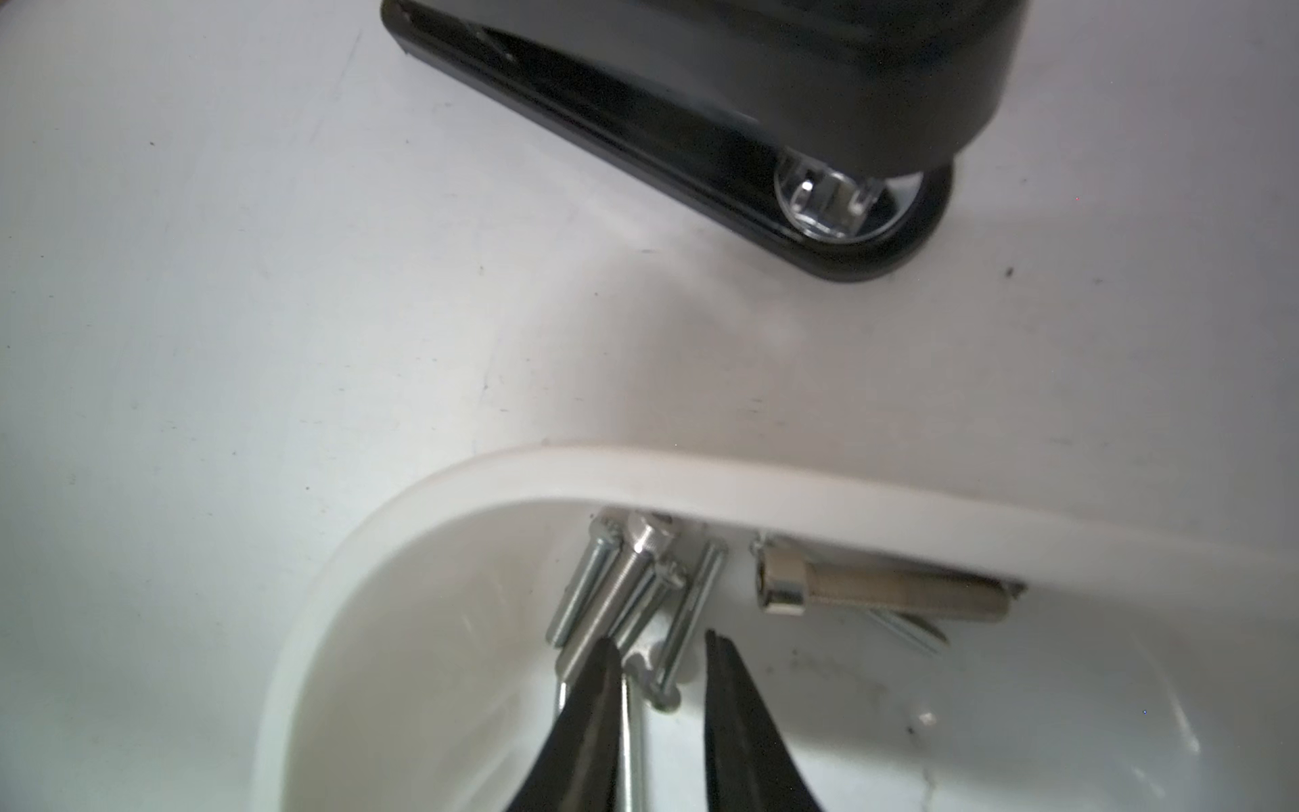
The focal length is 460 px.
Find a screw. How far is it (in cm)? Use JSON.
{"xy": [606, 534], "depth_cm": 11.0}
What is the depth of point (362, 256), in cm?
13.7
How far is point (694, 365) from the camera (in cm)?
11.2
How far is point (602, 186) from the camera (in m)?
0.117
